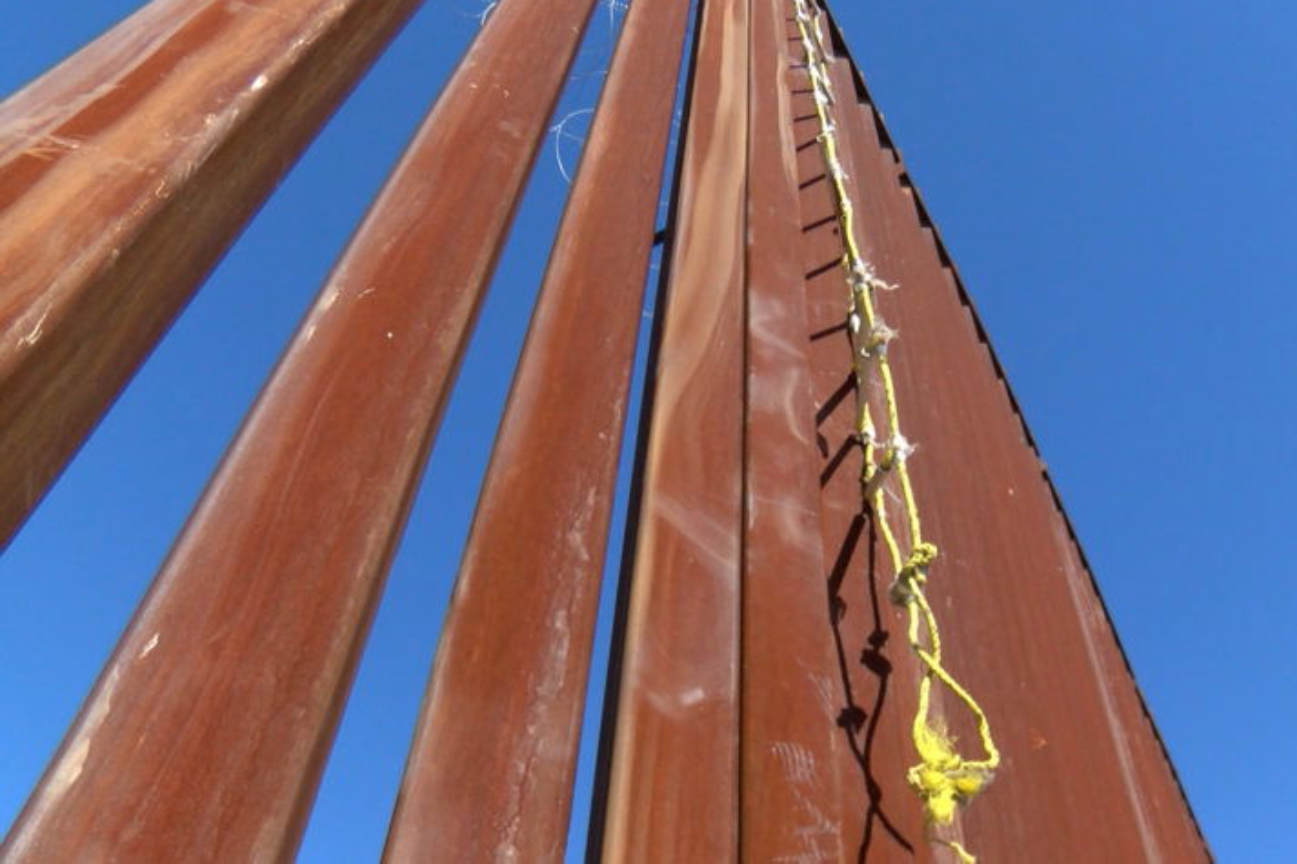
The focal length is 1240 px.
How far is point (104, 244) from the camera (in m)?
0.832
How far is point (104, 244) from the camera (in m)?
0.832
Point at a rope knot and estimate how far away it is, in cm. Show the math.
Position in the image: (945, 775)
Endpoints: (926, 726), (955, 813)
Apparent size = sqrt((955 - 926)^2 + (813 - 726)^2) = 92 px
True size ≈ 7.0 cm
Distance = focal length * true size / apparent size = 1240 * 7.0 / 92 = 94.3 cm
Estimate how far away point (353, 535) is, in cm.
91.3
